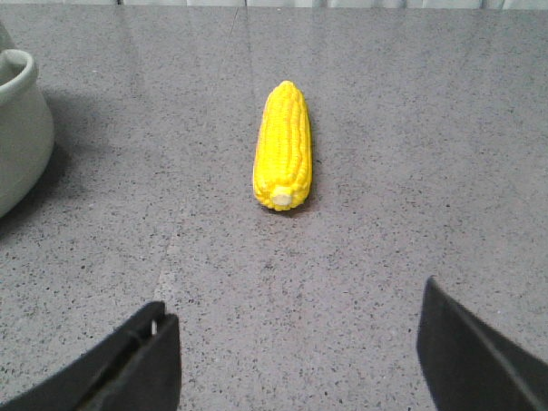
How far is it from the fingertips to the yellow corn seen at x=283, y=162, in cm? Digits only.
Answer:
26.1
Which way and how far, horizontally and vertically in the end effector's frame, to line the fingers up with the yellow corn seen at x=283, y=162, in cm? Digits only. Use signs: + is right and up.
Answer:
[-0.8, -2.4]
